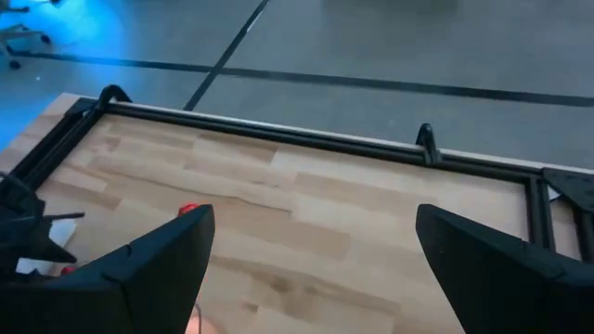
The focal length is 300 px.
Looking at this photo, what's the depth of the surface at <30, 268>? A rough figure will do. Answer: It's roughly 0.50 m from the lens.
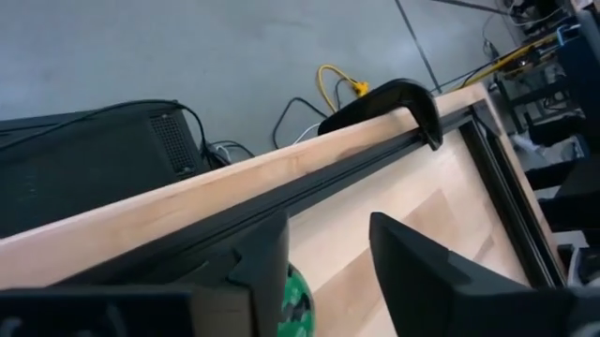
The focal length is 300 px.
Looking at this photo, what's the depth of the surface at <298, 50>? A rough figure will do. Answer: It's roughly 1.59 m from the lens.
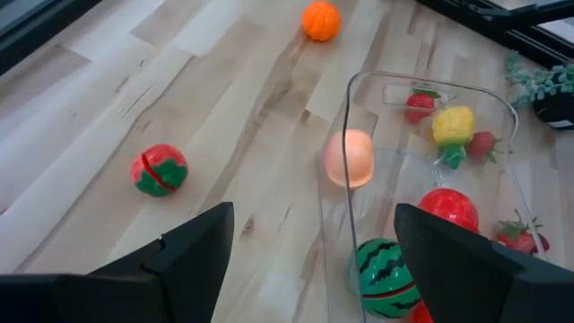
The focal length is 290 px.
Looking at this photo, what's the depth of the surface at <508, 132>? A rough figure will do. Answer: It's roughly 0.41 m from the lens.
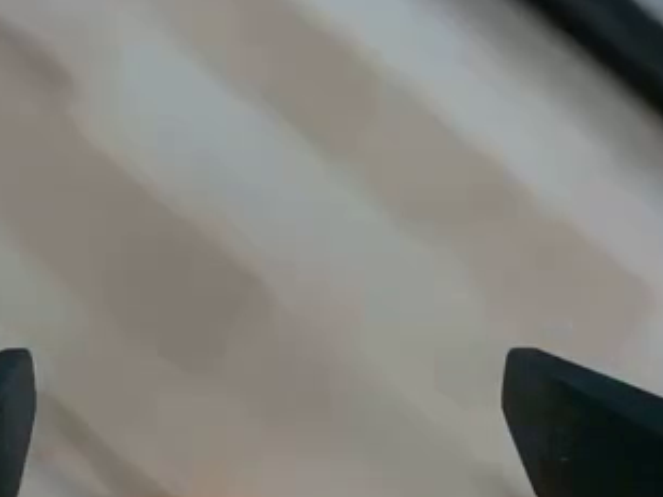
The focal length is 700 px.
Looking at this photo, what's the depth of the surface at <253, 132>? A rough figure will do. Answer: It's roughly 0.25 m from the lens.
